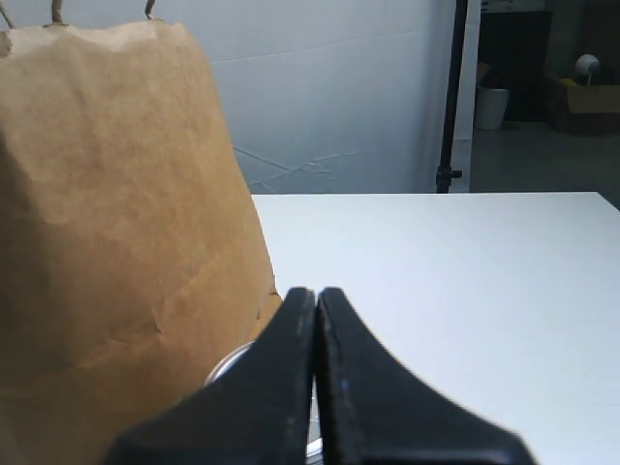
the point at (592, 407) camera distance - 34.6 centimeters
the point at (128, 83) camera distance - 22.5 centimeters
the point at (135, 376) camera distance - 24.2 centimeters
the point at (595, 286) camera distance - 48.1 centimeters
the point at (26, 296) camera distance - 19.8 centimeters
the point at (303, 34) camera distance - 83.6 centimeters
